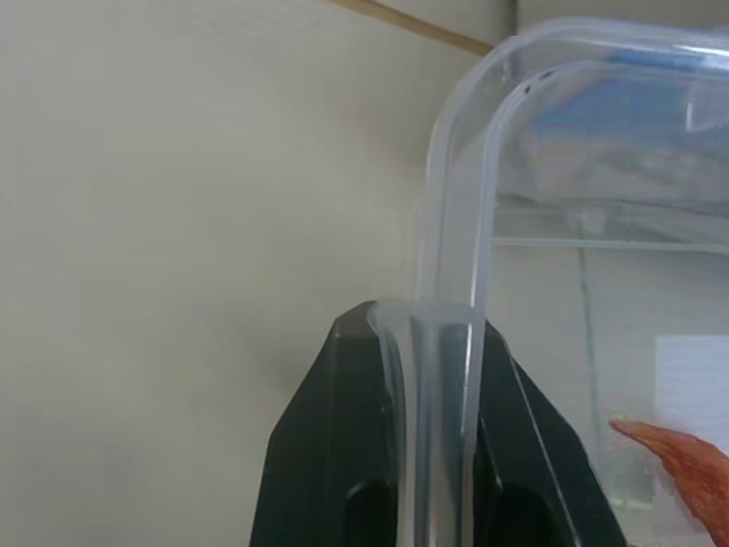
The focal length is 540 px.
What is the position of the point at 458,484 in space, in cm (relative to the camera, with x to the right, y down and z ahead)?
(1.2, 2.7, 6.8)

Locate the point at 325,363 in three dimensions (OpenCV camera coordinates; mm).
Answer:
(-5, 12, 73)

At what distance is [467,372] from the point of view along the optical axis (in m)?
0.07

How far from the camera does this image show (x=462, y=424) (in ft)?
0.22

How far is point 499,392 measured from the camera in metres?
0.07

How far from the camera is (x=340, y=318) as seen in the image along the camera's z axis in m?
0.08

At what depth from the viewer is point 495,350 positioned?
0.08 m

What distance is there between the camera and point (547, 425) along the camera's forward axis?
0.07 metres

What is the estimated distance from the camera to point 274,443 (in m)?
0.07

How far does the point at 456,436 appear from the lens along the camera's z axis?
2.68 inches

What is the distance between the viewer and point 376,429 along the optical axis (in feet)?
0.20

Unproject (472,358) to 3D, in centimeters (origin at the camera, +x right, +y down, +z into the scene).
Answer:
(1.5, 1.2, 7.4)
